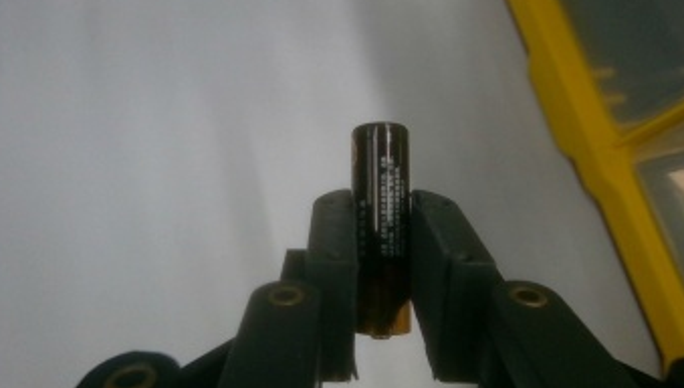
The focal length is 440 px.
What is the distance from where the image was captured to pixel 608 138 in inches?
8.29

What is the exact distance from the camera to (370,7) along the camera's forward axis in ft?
0.792

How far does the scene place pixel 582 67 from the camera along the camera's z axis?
220mm

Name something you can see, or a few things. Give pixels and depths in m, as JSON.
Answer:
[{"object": "battery", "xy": [380, 219], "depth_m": 0.091}]

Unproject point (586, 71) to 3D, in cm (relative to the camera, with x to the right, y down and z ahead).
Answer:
(12.2, -6.1, 21.9)

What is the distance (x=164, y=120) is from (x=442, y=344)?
17.2 centimetres

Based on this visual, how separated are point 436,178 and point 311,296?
0.158m

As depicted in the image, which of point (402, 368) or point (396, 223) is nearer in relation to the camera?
point (396, 223)

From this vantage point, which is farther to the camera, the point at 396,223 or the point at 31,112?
the point at 31,112

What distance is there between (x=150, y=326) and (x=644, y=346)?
0.734 ft

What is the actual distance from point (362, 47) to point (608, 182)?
138 mm

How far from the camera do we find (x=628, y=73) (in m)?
0.202

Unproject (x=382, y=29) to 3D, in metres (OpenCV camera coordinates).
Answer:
(0.022, -0.089, 0.238)

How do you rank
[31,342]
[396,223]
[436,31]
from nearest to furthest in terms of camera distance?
[396,223] < [31,342] < [436,31]

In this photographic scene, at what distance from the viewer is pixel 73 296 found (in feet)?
0.573

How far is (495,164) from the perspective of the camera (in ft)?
0.733

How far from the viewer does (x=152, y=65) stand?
0.691 ft

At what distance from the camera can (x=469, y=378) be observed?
0.077 m
